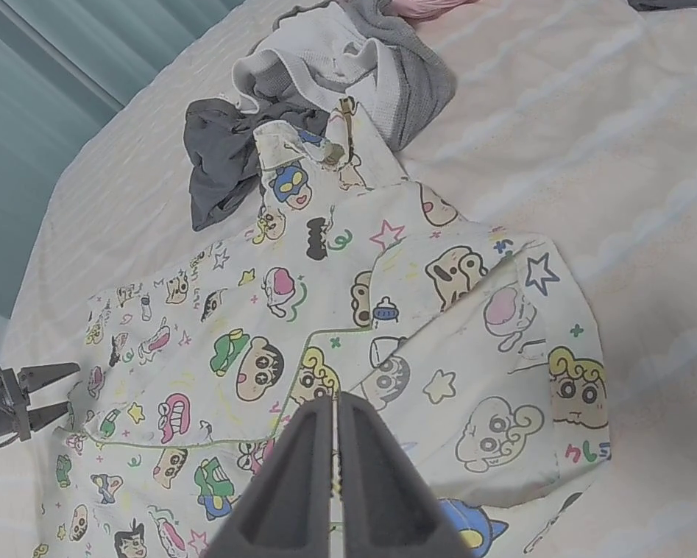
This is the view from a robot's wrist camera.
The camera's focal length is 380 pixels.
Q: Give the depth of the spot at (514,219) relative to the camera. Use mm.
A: Measured from the camera, the spot at (514,219) is 263 mm away.
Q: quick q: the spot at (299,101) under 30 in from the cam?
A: yep
